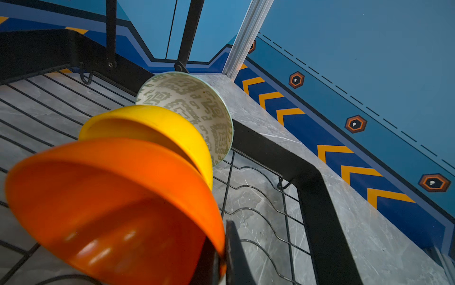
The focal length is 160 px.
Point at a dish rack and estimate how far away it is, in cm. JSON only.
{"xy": [49, 60], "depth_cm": 21.0}
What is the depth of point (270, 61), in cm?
52.7
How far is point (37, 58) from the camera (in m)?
0.199
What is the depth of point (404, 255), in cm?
32.2
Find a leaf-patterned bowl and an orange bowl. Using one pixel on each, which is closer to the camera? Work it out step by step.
Leaf-patterned bowl: pixel (176, 91), depth: about 18.7 cm
Orange bowl: pixel (125, 244), depth: about 11.6 cm
Depths: 11.6 < 18.7
Answer: orange bowl
